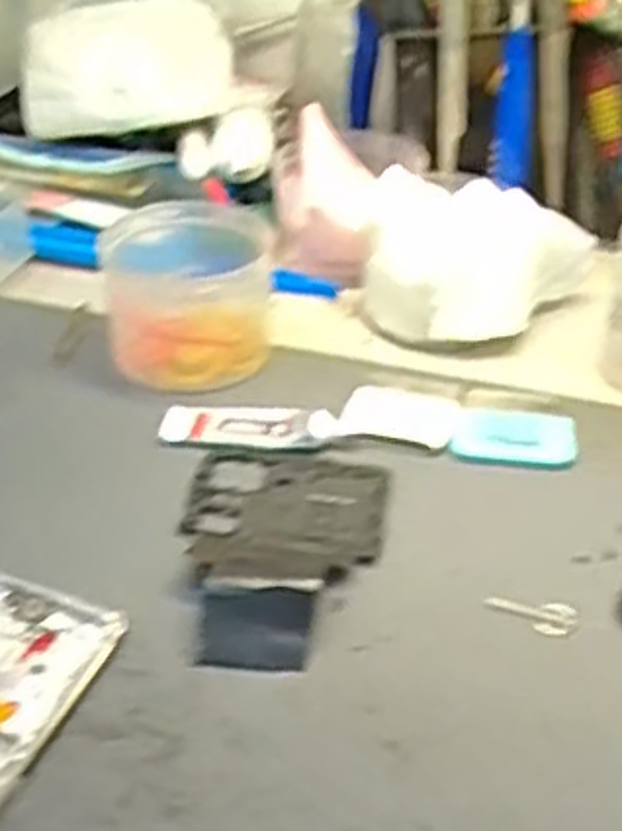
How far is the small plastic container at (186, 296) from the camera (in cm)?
42.4
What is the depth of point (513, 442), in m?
0.372
